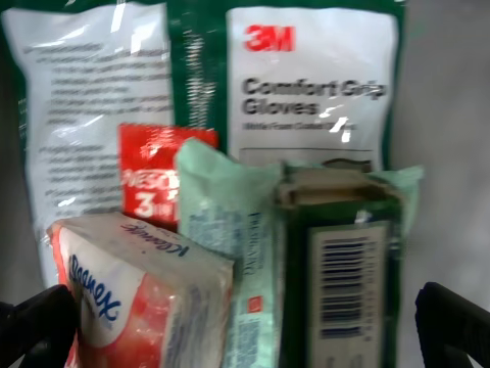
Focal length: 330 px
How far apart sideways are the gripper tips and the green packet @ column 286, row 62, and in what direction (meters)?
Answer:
Right 0.014 meters
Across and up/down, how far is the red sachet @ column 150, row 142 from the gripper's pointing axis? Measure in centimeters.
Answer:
Left 3.3 centimeters / up 3.5 centimeters
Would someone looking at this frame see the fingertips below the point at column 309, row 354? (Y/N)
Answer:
N
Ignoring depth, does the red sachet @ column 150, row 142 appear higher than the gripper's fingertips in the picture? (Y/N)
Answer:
Y
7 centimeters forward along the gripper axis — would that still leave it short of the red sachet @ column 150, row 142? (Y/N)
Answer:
N
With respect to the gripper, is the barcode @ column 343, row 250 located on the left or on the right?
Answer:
Right
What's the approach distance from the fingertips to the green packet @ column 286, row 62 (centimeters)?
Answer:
4.9 centimeters
